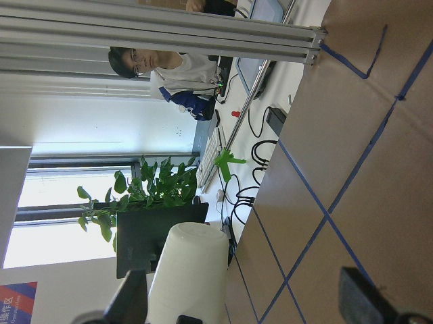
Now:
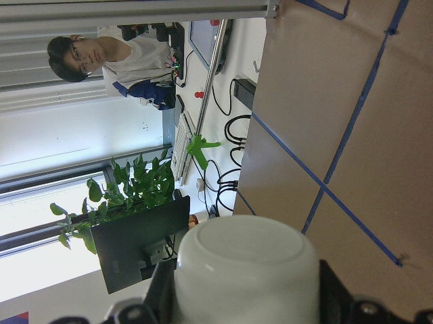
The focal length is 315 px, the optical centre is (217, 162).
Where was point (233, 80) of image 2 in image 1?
[268, 108]
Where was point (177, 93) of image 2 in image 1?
[216, 108]
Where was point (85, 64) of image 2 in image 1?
[139, 66]
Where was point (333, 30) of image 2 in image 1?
[356, 86]
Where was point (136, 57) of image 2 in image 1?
[185, 68]
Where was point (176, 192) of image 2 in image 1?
[196, 198]
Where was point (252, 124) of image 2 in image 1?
[276, 149]
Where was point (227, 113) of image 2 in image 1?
[257, 135]
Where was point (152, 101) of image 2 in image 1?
[191, 110]
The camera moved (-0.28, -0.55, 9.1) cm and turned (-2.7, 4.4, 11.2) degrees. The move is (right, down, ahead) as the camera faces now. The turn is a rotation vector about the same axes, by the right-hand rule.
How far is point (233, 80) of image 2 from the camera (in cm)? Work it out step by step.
Same point in image 1: (268, 108)
Lens distortion: small
Corrected for the turn = (268, 108) rotated by (2.7, -4.4, -11.2) degrees = (231, 87)
Disparity in y = 87 - 80 = 7 px, too small to triangulate
Depth ~ 84.7 cm
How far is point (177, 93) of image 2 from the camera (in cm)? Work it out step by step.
Same point in image 1: (216, 108)
Lens distortion: small
Corrected for the turn = (216, 108) rotated by (2.7, -4.4, -11.2) degrees = (180, 96)
Disparity in x = 180 - 177 = 3 px, too small to triangulate
Depth ~ 133.5 cm
